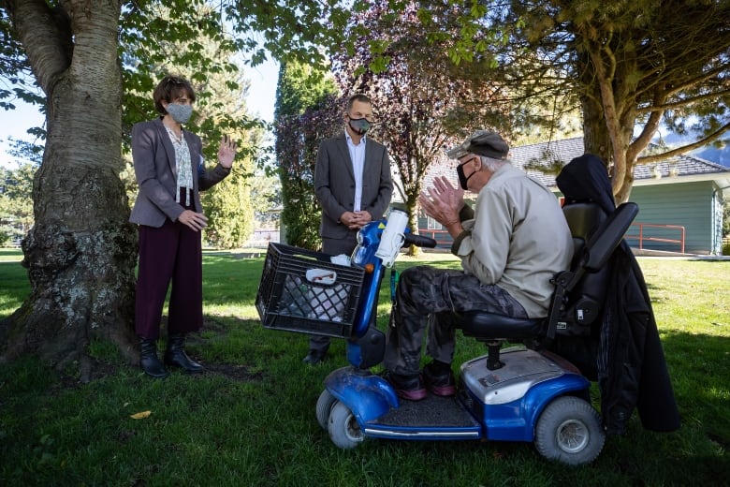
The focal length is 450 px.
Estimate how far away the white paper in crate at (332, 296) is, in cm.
207.4
